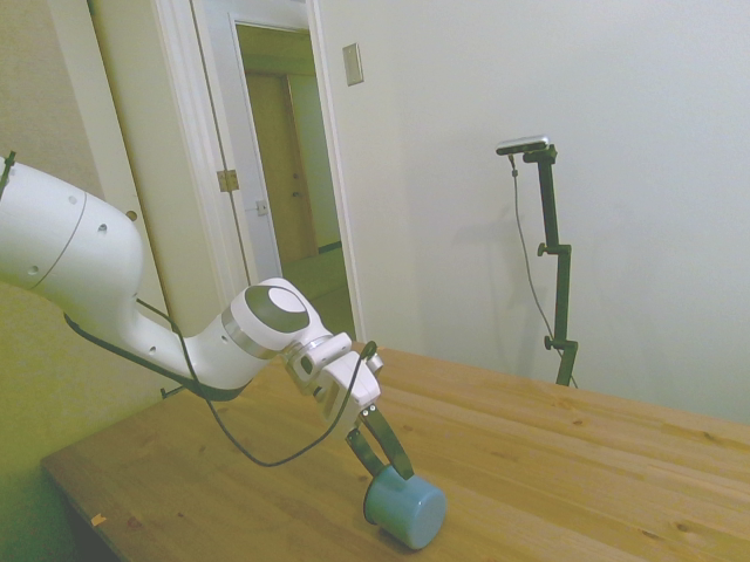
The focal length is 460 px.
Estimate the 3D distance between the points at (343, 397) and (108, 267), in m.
0.317
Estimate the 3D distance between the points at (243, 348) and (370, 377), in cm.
16.9
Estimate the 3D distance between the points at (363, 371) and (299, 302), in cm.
14.1
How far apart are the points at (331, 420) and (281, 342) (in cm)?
16.9
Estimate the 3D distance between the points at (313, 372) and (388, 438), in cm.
13.0
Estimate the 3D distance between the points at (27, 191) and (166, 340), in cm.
24.2
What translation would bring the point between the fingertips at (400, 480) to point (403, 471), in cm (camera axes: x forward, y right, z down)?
-3.9, 0.2, -2.9
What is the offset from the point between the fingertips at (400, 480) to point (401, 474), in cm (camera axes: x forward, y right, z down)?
-4.2, -0.1, -2.5
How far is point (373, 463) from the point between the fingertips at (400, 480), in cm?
5.8
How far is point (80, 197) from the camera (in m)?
0.437
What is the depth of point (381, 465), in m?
0.664
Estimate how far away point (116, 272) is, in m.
0.452
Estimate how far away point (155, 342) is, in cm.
56.0
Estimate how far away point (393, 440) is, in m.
0.592
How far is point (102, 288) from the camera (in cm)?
45.1
